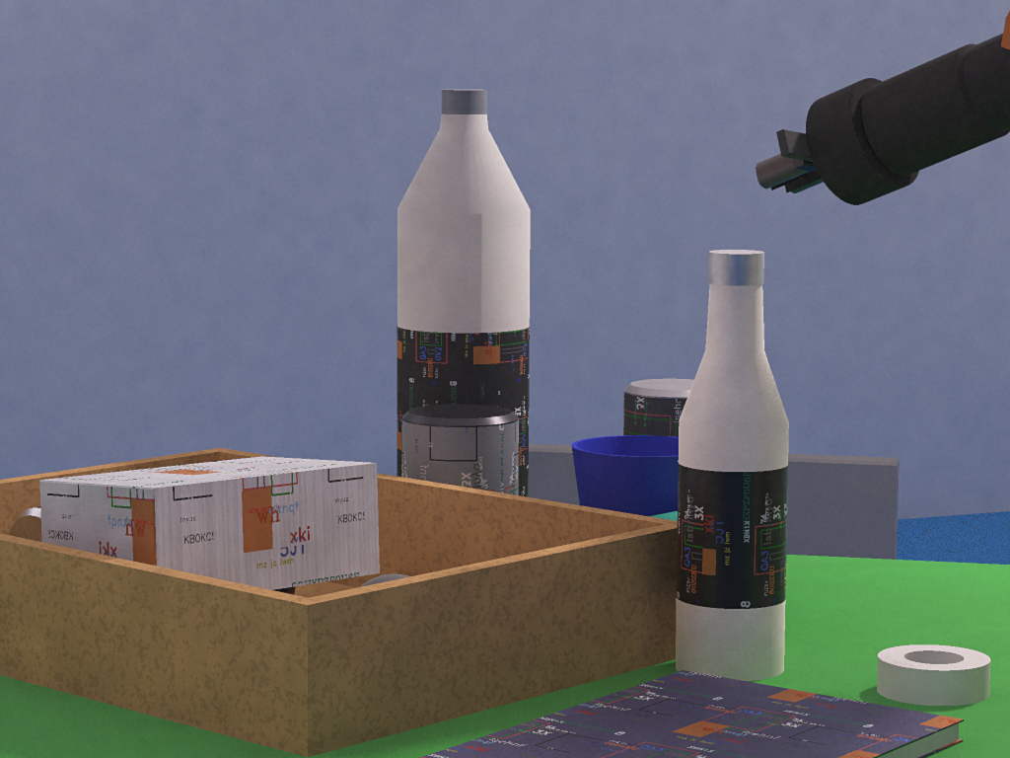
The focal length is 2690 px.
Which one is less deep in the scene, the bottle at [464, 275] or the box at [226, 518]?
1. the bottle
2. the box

2

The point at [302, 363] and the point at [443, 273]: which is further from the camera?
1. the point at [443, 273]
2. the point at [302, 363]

2

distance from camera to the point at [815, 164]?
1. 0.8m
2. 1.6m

2

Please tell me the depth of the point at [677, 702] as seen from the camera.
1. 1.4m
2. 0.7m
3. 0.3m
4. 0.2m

1

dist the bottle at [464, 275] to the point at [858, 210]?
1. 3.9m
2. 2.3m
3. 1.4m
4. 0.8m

1

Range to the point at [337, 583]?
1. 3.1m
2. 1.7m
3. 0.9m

2

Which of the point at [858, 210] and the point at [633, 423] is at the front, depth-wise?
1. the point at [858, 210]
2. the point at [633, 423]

2

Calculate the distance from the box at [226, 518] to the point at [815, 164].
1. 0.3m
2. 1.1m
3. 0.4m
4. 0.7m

3

